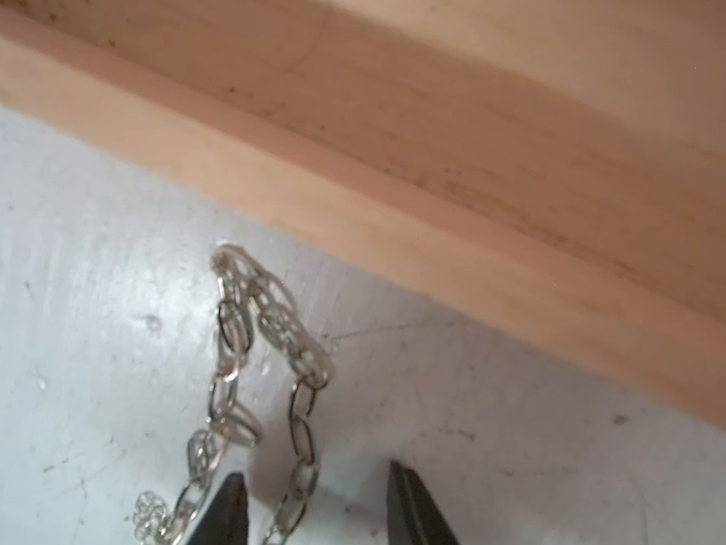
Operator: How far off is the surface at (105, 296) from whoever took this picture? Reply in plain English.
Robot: 9.2 cm.
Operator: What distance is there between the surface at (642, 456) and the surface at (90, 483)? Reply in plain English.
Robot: Somewhere around 12.2 cm.
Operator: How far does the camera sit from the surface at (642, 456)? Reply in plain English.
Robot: That's 9.6 cm.
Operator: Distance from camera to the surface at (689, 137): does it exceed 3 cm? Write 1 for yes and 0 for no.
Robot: 1
